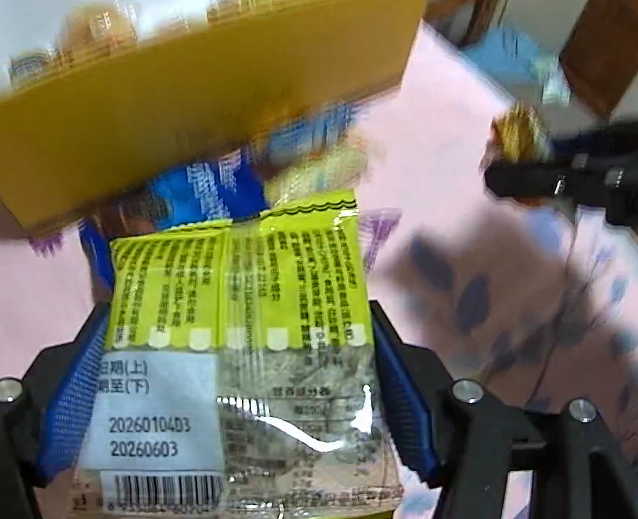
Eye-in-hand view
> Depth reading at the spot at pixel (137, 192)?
I'd say 25.8 cm.
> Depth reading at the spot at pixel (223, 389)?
I'd say 9.4 cm.
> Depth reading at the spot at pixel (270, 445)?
I'd say 8.9 cm.
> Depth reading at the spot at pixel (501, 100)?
I'd say 37.3 cm.
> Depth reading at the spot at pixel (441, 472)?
I'd say 7.2 cm.
